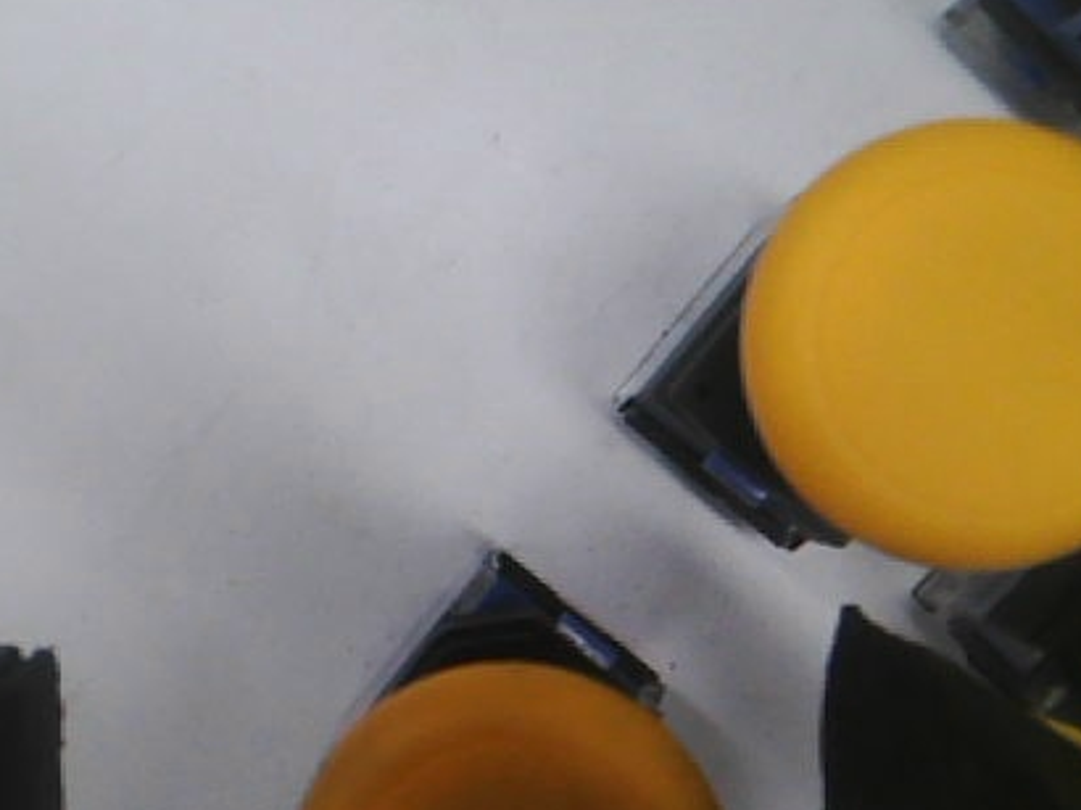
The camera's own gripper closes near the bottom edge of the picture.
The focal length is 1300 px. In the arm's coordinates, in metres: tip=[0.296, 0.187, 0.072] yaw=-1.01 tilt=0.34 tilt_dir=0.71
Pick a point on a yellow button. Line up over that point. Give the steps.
Yellow button: pixel (976, 336)
Going straight down, the gripper lands at: (437, 804)
Error right in the picture ≈ 0.044 m
Error up in the picture ≈ 0.043 m
Picture right, in the arm's axes = (cos(yaw), sin(yaw)) = (cos(-1.01), sin(-1.01)) = (0.532, -0.847)
Picture up, in the arm's axes = (-sin(yaw), cos(yaw)) = (0.847, 0.532)
Move = error right × picture right + error up × picture up = 0.044 × (0.532, -0.847) + 0.043 × (0.847, 0.532) = (0.060, -0.014) m
New position = tip + move = (0.296, 0.187) + (0.060, -0.014) = (0.356, 0.173) m
Distance to move = √(0.060² + (-0.014)²) = 0.062 m
Lined up before moving (within 0.02 m)? 0.062 ≥ 0.02, so no
